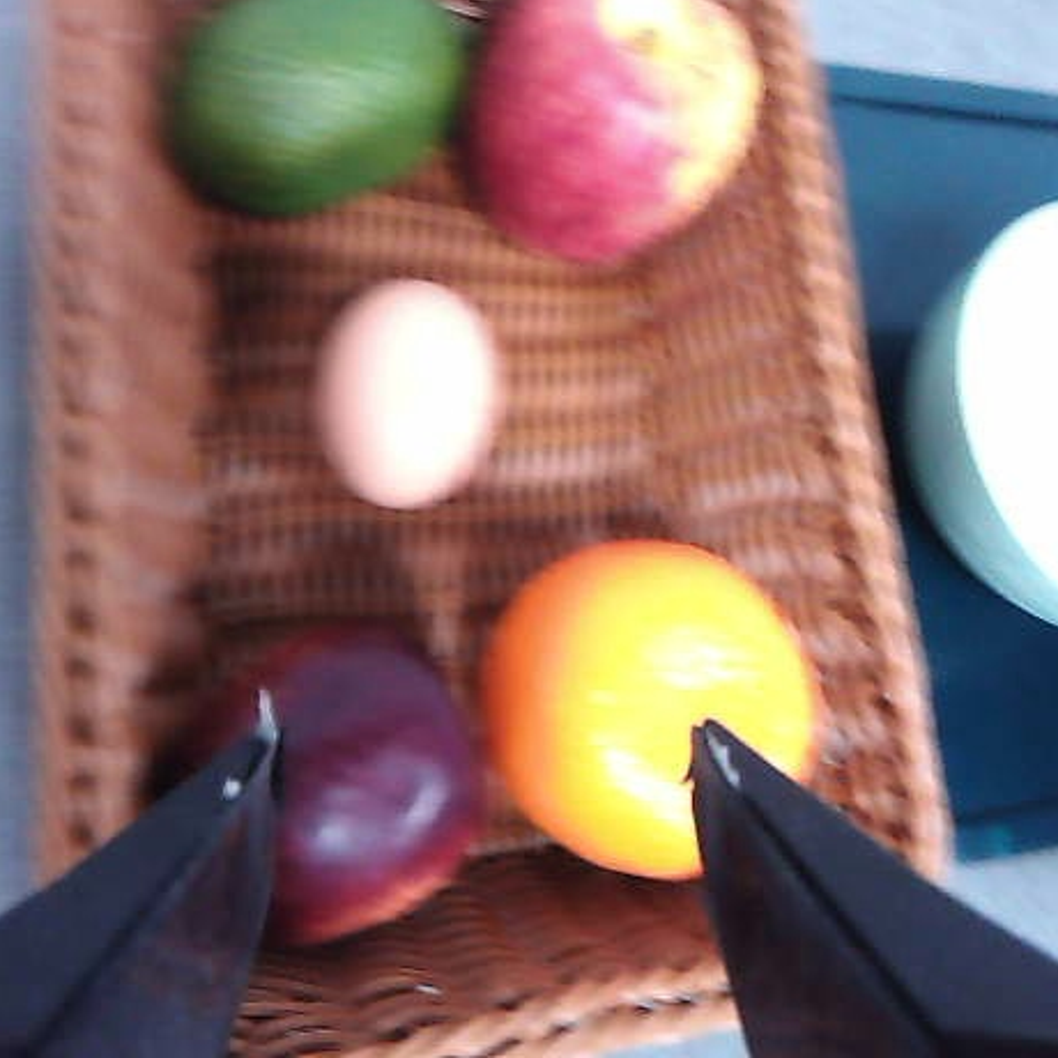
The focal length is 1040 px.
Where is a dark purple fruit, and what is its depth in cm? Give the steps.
Pixel: (366, 785)
Opposite edges: (291, 635), (405, 912)
Size in pixels = √((405 - 291)² + (912 - 635)²) = 300 px
Physical size ≈ 6.1 cm
Depth = focal length × physical size / size in pixels = 1040 × 6.1 / 300 = 21.1 cm
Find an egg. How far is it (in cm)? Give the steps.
Pixel: (405, 394)
Opposite edges: (410, 279), (410, 509)
Size in pixels = 509 - 279 = 230 px
Physical size ≈ 5.9 cm
Depth = focal length × physical size / size in pixels = 1040 × 5.9 / 230 = 26.7 cm
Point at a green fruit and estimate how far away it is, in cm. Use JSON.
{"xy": [288, 83], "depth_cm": 24.1}
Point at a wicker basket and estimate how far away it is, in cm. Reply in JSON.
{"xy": [113, 415], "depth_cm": 21.3}
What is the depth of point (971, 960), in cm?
7.8
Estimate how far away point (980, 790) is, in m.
0.330
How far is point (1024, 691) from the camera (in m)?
0.344
